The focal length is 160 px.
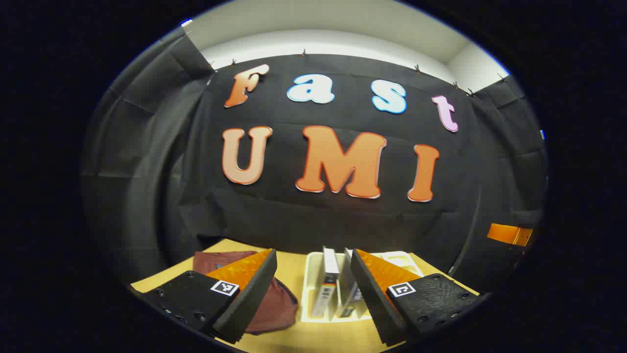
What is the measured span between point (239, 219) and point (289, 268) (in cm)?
36.7

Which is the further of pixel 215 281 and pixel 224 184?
pixel 224 184

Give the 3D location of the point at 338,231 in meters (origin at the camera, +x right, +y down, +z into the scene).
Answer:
(0.120, 0.273, 0.685)

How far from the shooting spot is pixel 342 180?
0.651 m

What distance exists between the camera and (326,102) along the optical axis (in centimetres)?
66.5

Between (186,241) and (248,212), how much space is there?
41.9 centimetres

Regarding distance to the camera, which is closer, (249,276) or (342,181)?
(249,276)

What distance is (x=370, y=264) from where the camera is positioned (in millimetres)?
106

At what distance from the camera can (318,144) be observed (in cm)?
65.2

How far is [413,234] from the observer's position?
66.1 centimetres

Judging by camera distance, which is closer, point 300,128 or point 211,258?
point 211,258

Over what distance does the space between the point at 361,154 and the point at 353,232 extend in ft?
1.334

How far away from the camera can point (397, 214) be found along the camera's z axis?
0.653 metres

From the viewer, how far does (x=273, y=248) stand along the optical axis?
72.0cm

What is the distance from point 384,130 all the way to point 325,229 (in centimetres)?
58.5

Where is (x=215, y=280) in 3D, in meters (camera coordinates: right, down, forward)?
(-0.061, 0.071, 0.063)

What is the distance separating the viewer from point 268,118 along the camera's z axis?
673 mm
